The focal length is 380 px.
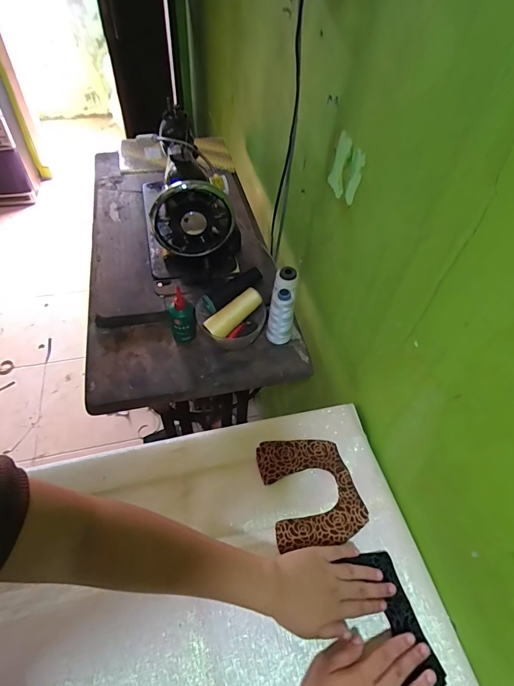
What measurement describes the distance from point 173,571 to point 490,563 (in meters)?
0.309

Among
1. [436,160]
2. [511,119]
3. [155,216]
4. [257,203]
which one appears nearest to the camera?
[511,119]

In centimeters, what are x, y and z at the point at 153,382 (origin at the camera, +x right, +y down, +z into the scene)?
(-17.4, 6.7, 63.7)

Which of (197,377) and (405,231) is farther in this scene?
(197,377)

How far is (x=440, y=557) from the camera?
460mm

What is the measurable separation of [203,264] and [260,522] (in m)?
0.459

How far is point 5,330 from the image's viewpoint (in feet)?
5.189

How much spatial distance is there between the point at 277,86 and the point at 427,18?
1.939 feet

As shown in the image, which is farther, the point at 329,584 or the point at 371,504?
the point at 371,504

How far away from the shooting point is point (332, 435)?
1.929ft

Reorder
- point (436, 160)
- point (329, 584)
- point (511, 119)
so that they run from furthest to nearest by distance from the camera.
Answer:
point (329, 584), point (436, 160), point (511, 119)

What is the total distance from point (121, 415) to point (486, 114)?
1.335m

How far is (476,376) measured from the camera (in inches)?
14.39

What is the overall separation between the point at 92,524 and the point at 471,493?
1.198 ft

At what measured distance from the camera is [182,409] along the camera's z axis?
117.6 cm

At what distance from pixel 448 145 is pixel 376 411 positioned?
365 mm

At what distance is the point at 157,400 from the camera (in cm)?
63.9

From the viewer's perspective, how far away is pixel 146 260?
804 mm

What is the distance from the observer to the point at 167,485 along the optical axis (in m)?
0.527

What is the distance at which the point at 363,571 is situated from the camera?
443 millimetres

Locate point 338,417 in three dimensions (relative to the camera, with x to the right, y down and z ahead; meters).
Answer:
(0.131, 0.118, 0.605)

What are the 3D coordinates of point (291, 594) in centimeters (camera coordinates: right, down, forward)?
(3.5, 25.3, 38.2)

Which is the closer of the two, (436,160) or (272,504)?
(436,160)
